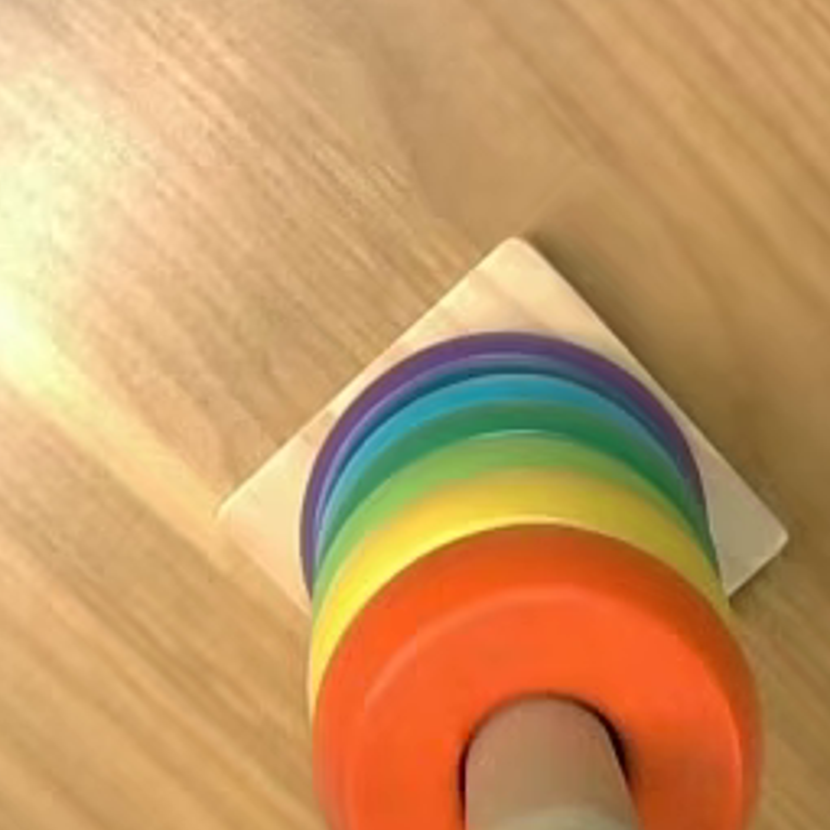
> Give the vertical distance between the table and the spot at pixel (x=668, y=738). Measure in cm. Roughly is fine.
16 cm.
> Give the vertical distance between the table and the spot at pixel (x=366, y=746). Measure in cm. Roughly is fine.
16 cm.
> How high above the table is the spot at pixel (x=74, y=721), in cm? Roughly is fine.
0 cm.
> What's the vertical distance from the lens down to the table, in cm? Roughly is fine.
27 cm.
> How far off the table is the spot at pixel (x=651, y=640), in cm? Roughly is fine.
16 cm.
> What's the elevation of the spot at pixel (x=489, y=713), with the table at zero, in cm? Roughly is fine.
16 cm.
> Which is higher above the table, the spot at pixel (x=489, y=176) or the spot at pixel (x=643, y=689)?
The spot at pixel (x=643, y=689).
